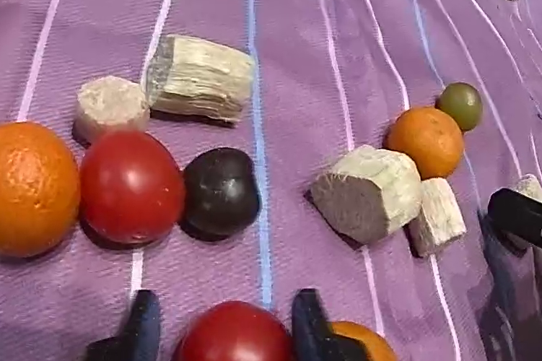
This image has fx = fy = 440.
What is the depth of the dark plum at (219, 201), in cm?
14.0
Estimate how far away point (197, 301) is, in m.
0.133
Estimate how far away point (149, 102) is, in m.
0.152
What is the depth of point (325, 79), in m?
0.196
